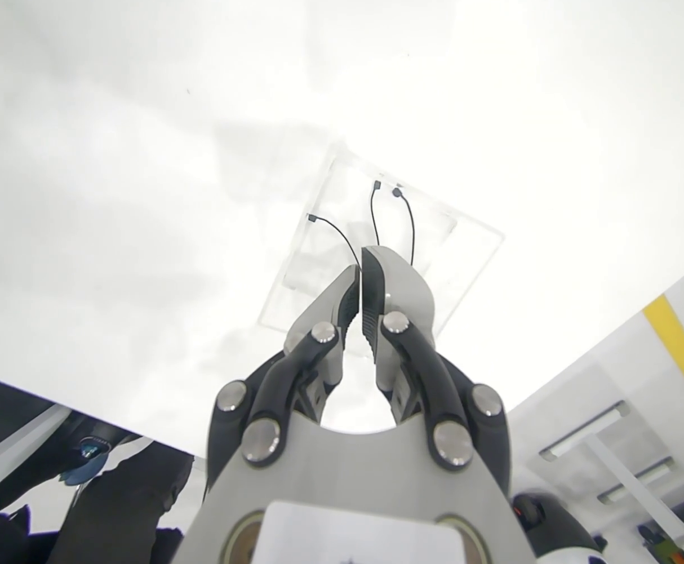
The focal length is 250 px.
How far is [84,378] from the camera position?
0.196 meters

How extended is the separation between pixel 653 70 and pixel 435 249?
0.508ft

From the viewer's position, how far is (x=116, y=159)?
13.5 centimetres

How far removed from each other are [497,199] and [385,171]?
0.246ft

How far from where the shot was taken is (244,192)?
14.4 cm

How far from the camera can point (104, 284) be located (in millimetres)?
165

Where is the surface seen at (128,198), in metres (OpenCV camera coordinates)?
(-0.116, -0.047, 0.144)

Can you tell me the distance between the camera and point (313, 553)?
4.8 centimetres

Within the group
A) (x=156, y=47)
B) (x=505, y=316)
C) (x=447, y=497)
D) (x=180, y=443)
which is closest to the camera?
(x=447, y=497)

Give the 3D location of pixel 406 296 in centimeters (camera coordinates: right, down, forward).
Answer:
(2.5, 0.5, 9.4)

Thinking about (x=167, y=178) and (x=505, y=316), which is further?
(x=505, y=316)

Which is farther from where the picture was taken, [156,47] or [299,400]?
[156,47]

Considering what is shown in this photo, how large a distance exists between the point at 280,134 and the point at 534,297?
0.206 metres

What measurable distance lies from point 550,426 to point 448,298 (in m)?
1.664

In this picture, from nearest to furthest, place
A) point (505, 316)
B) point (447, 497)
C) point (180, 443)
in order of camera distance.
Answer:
1. point (447, 497)
2. point (505, 316)
3. point (180, 443)

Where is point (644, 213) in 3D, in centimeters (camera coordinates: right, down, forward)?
(20.8, -4.7, 15.4)

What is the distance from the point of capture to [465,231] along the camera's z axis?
15.7cm

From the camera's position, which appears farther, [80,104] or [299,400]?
[80,104]

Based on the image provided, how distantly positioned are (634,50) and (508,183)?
0.090 meters

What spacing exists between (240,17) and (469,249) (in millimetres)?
174

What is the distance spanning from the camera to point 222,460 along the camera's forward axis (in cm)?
6.7

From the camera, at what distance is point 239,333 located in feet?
0.607

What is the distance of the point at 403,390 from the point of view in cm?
8.1
